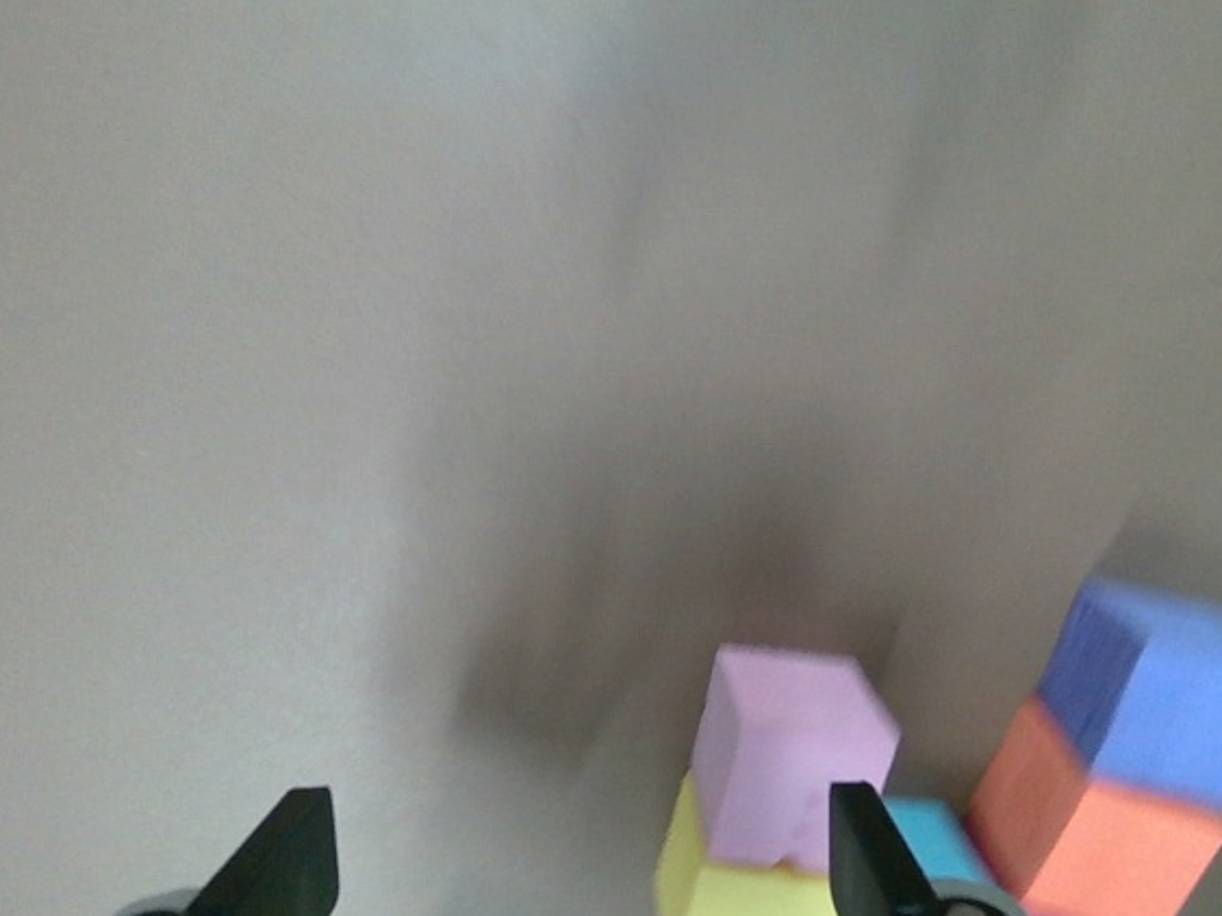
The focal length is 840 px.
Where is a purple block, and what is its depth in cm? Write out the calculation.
Position in the image: (795, 723)
Opposite edges: (785, 859), (805, 654)
Apparent span = sqrt((805 - 785)^2 + (859 - 654)^2) = 206 px
Real span ≈ 8.2 cm
Distance = focal length * real span / apparent span = 840 * 8.2 / 206 = 33.4 cm
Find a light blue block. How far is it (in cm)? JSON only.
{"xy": [925, 821], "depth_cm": 37.5}
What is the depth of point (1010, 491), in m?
0.343
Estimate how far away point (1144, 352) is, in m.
0.328
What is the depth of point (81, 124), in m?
0.283
